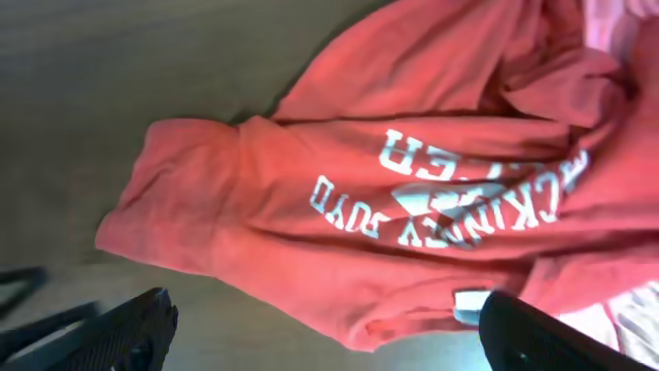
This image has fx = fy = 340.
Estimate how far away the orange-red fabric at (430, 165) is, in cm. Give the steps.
True size ~ 53.9 cm
Edge pixels: (97, 232), (652, 122)
Size in the image = sqrt((652 - 97)**2 + (232 - 122)**2) = 566 px
Distance = focal length * true size / size in the image = 340 * 53.9 / 566 = 32.4 cm
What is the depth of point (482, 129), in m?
0.327
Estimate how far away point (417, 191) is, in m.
0.331
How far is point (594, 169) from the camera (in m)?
0.290
